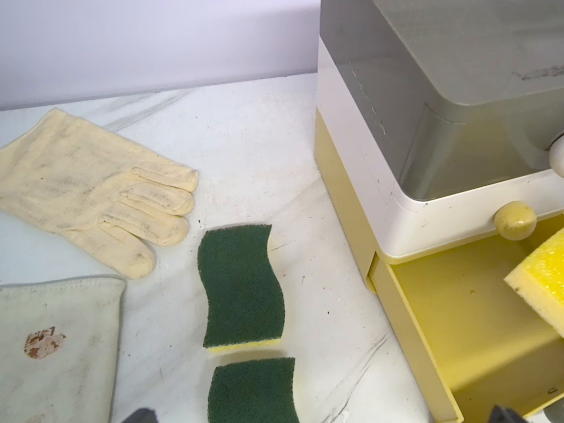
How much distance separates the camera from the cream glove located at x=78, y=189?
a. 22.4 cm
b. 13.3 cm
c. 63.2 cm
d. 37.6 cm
d
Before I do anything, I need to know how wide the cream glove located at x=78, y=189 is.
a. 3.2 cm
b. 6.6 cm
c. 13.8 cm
c
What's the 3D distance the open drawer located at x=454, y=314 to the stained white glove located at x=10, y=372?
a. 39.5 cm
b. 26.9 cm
a
